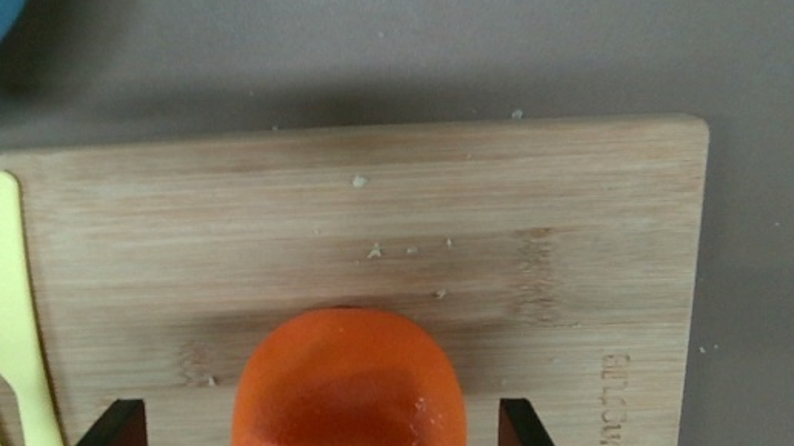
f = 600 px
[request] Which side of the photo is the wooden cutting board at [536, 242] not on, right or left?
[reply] Left
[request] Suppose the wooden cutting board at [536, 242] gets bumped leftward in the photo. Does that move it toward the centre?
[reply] Yes
